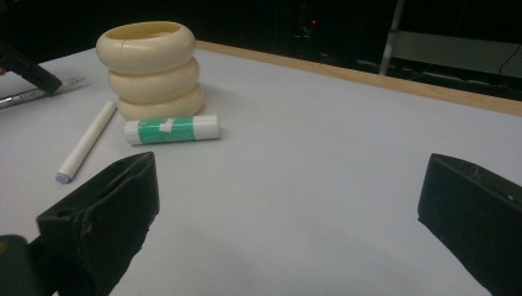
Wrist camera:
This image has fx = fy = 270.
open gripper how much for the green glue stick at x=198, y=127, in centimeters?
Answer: 2.3 cm
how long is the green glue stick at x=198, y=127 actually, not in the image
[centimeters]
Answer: 9.5 cm
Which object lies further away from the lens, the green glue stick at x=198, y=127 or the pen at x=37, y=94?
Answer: the pen
